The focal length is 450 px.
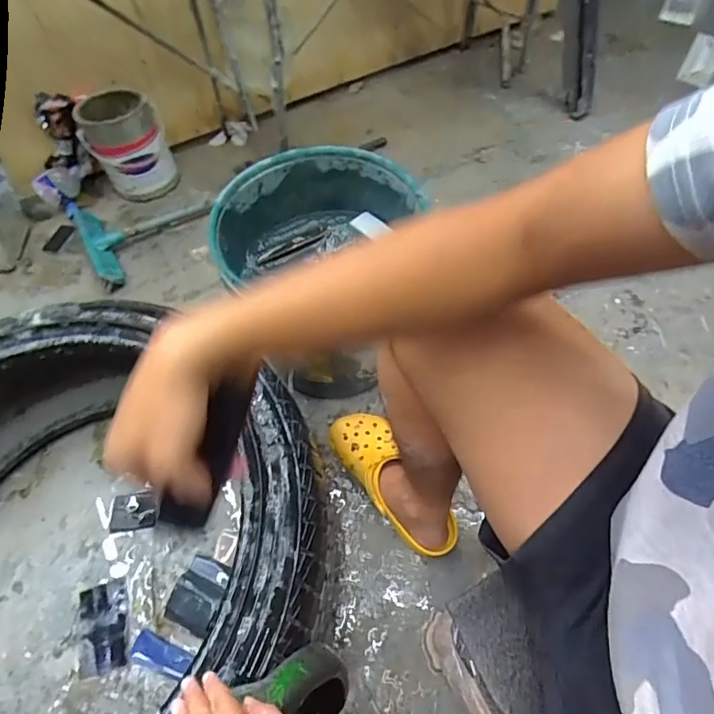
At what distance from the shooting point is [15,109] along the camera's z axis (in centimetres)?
105.1

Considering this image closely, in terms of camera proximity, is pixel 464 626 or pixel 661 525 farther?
pixel 464 626

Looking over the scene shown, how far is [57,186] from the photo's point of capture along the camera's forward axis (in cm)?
111.1

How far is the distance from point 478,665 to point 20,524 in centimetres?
73.5

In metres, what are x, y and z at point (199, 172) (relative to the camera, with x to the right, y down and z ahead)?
(-0.426, -0.500, 1.231)

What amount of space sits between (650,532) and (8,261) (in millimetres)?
1272

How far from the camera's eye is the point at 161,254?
1062mm

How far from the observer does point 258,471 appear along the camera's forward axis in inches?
20.60

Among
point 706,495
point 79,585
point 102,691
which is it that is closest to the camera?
point 706,495

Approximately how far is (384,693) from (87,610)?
44.6 centimetres

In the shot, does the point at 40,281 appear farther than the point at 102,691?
Yes

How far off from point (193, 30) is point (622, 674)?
1304 mm

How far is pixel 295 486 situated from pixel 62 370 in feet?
1.80

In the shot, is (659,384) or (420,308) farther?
(659,384)

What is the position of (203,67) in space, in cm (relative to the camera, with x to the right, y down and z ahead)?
(-36.0, -67.9, 106.5)

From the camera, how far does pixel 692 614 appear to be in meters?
0.26

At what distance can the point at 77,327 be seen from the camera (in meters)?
0.64

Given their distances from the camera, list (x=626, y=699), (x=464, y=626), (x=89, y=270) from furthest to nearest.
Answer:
(x=89, y=270), (x=464, y=626), (x=626, y=699)

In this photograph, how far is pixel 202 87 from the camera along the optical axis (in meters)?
1.10

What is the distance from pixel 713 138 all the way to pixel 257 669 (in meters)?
0.50

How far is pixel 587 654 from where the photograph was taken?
0.34 m

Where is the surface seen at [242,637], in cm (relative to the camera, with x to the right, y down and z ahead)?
(-10.8, 26.5, 42.9)

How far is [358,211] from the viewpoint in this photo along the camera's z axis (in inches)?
31.02
